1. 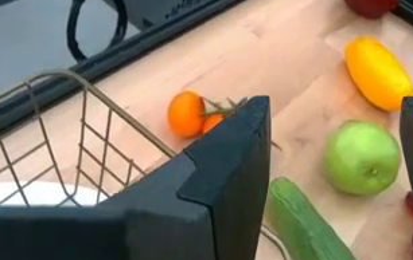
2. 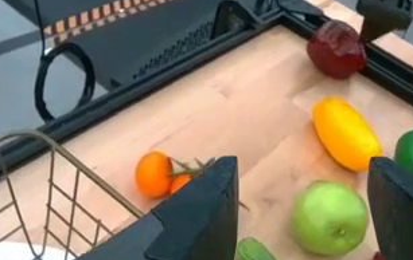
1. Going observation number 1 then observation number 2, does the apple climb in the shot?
no
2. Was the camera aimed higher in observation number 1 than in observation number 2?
no
